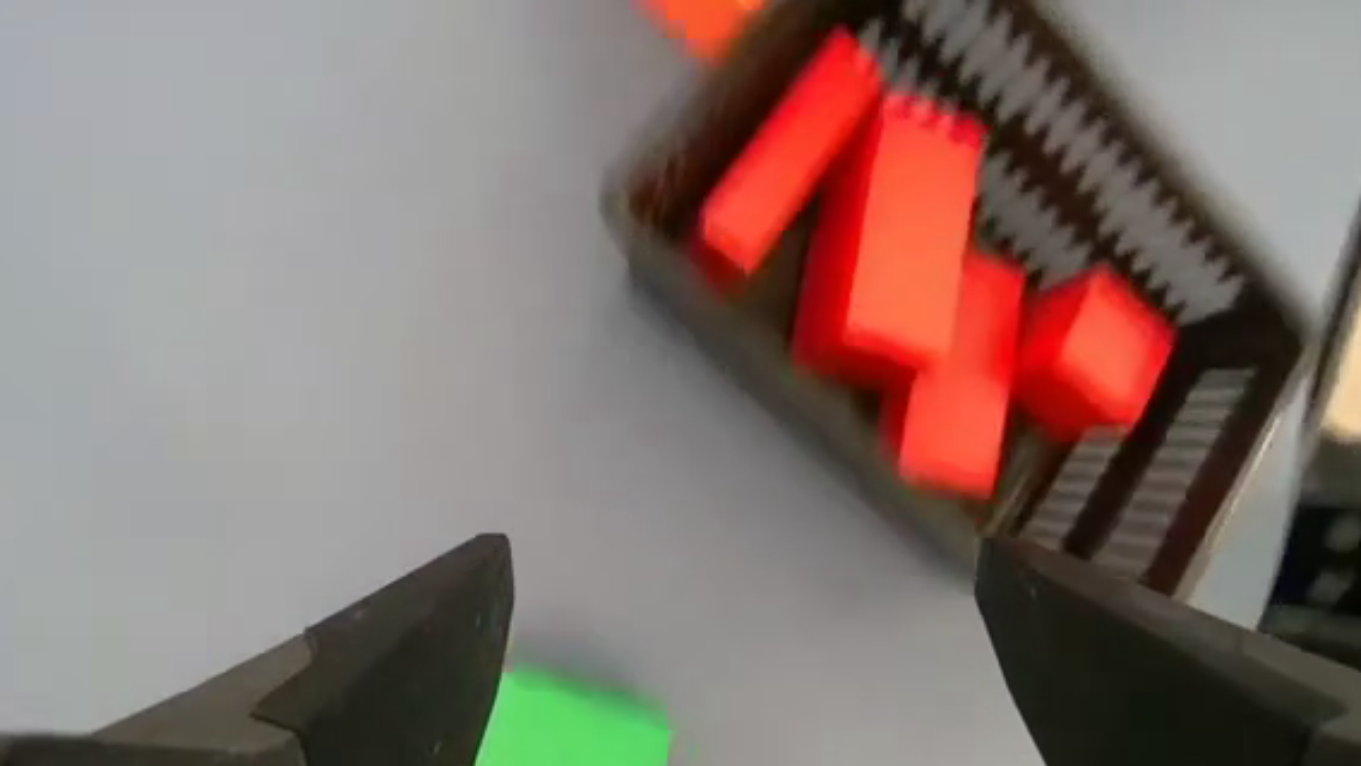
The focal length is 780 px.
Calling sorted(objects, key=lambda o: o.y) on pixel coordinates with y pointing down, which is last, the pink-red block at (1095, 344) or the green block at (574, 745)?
The green block

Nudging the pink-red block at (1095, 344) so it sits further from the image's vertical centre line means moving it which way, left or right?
Right

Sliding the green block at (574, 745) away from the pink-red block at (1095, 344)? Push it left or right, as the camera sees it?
Left

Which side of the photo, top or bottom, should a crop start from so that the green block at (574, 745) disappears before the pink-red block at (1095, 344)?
Bottom

